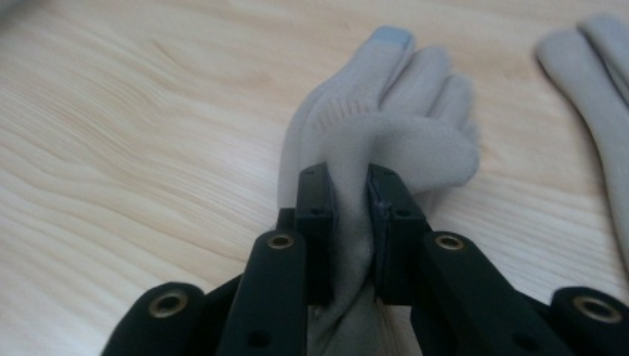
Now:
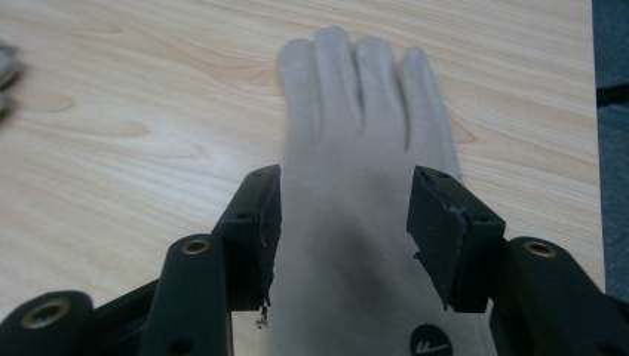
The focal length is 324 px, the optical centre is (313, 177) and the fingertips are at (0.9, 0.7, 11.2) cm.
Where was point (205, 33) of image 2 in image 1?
[438, 28]
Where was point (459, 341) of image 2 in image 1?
out of view
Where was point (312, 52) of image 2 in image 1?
[589, 40]
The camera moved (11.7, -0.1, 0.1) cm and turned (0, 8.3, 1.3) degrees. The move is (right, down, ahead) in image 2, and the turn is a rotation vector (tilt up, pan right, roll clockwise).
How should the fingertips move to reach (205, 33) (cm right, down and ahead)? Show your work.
Same point in image 1: (438, 28)
Lens distortion: small
Without the rotation = (438, 28) rotated by (0, -8.3, -1.3) degrees = (383, 32)
Parallax in x = 383 − 205 = 178 px
Pixels from centre = 383 − 313 = 70 px
Depth = (focal length × move right − pixels from centre × move ahead) ÷ parallax = (324 × 11.7 − 70 × 0.1) ÷ 178 = (3790.8 − 7) ÷ 178 = 3783.8 ÷ 178 = 21.3 cm
Right of the camera ≈ -7.2 cm
Down from the camera ≈ -9.5 cm
Offset = (right, down, depth) − fingertips = (-7.2, -9.5, 21.3) − (0.9, 0.7, 11.2) = (-8.1, -10.2, 10.1) cm
Between the fingers? no
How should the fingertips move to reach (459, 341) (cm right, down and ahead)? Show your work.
Same point in image 1: out of view, so can't triangulate
Depth by eye ≈ 9.8 cm
Right of the camera = (x − centre x) × depth ÷ focal length = (459 − 313) × 9.8 ÷ 324 = 4.4 cm
Down from the camera = (y − centre y) × depth ÷ focal length = (341 − 177) × 9.8 ÷ 324 = 5.0 cm
Offset = (right, down, depth) − fingertips = (4.4, 5.0, 9.8) − (0.9, 0.7, 11.2) = (3.5, 4.3, -1.4) cm
Between the fingers? no
